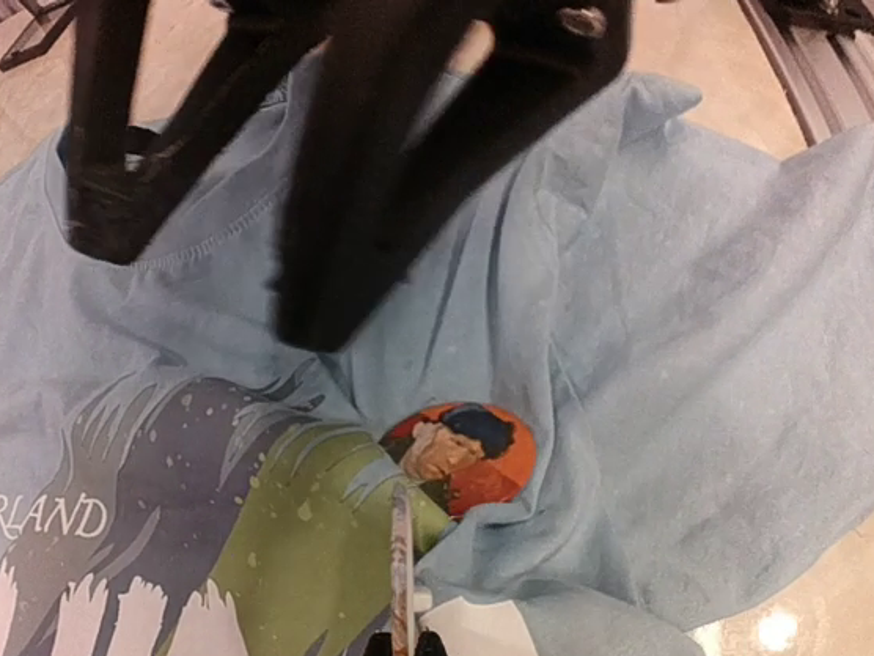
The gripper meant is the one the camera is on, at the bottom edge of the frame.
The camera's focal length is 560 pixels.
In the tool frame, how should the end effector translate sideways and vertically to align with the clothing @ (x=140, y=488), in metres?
To line the gripper up with the clothing @ (x=140, y=488) in its own frame, it should move 0.088 m to the left and 0.023 m down.
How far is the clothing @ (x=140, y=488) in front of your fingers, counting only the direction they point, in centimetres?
7.8 cm.
